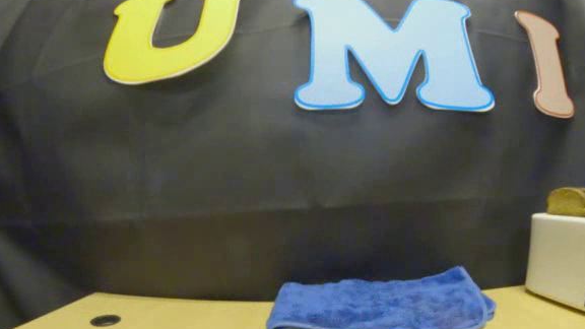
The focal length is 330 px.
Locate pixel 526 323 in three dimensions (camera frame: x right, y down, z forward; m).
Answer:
(0.352, 0.253, 0.329)

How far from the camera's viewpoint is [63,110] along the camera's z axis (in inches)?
24.24

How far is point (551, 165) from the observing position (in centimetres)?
53.9

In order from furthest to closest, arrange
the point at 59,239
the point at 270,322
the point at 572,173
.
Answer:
the point at 59,239 → the point at 572,173 → the point at 270,322

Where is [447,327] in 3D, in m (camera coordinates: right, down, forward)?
(0.219, 0.254, 0.359)

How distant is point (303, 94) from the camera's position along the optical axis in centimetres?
61.0

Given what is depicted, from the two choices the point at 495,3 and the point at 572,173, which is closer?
the point at 572,173

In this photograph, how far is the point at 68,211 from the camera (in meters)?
0.597

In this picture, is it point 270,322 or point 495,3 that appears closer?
point 270,322

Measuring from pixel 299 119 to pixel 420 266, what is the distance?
1.296ft

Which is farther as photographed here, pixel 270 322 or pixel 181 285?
pixel 181 285

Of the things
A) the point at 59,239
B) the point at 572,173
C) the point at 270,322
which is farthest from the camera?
the point at 59,239

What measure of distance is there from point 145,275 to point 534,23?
1.174 m

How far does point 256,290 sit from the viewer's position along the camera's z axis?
575 millimetres

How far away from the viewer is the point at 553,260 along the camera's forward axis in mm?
402

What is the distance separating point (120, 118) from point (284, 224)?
17.33 inches

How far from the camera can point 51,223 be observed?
1.949 feet

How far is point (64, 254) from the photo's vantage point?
597 mm

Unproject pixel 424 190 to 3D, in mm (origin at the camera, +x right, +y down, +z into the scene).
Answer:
(243, 48, 558)

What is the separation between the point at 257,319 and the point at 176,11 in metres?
0.793

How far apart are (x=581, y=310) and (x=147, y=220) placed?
829 mm

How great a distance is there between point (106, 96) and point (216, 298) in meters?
0.554

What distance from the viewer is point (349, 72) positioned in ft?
2.007
